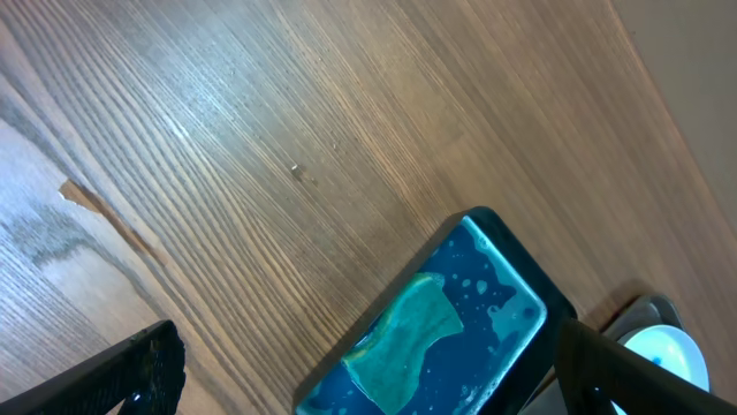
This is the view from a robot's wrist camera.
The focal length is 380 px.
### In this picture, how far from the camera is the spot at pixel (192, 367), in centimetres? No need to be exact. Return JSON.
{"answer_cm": 31}

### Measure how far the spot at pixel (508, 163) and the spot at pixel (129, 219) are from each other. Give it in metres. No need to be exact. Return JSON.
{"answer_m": 0.37}

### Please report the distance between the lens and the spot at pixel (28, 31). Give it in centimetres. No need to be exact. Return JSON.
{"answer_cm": 28}

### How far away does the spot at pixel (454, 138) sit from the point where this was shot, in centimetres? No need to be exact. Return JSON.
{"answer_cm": 39}

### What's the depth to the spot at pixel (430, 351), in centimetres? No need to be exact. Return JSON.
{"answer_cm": 37}

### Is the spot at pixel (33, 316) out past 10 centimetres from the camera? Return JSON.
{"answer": true}

